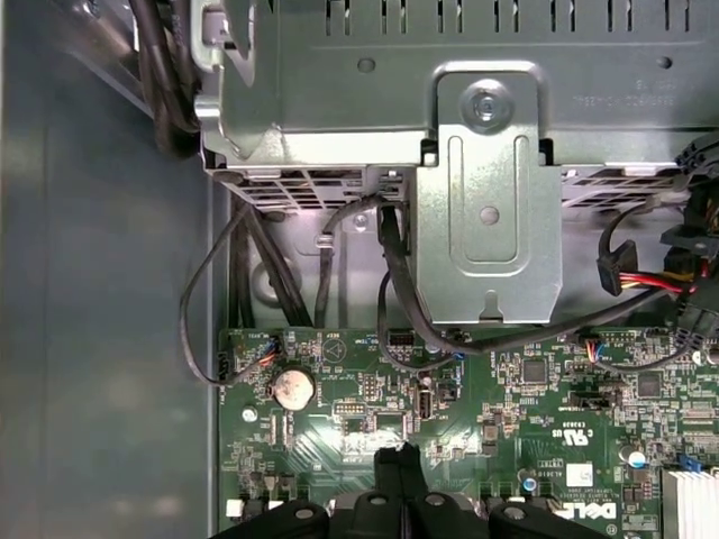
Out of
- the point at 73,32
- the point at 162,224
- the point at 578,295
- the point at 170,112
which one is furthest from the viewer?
the point at 578,295

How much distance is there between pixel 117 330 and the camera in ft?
0.468

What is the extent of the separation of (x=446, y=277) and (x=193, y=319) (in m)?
0.120

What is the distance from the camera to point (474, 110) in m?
0.147

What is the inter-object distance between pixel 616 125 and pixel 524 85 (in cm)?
3.4

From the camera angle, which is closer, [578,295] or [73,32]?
[73,32]

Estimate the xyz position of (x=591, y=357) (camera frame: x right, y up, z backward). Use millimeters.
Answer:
(110, -38, -207)

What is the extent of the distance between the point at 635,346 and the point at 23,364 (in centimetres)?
25.1

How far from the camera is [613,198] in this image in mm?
207

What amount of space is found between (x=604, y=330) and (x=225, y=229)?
19.6cm

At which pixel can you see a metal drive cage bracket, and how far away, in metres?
(485, 215), 0.147 metres

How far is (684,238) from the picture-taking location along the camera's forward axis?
5.72 inches

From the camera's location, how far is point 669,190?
0.188m

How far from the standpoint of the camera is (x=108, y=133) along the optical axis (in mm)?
136

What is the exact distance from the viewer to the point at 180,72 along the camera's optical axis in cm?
13.2

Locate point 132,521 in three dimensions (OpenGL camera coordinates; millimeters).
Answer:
(-77, -84, -151)

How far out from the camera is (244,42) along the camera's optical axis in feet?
0.356

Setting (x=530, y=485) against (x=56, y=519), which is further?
(x=530, y=485)
